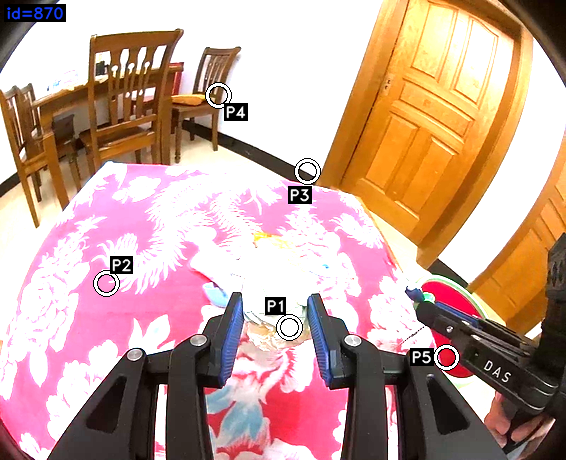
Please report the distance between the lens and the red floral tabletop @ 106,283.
About 18.2 cm from the camera.
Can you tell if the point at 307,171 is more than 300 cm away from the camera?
No
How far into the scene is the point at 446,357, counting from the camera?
Roughly 36.2 cm.
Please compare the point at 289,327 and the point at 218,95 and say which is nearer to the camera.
The point at 289,327 is nearer the lens.
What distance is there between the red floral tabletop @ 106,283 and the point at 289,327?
Just about 20.5 cm.
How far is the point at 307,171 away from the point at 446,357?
Estimated: 136.4 cm.
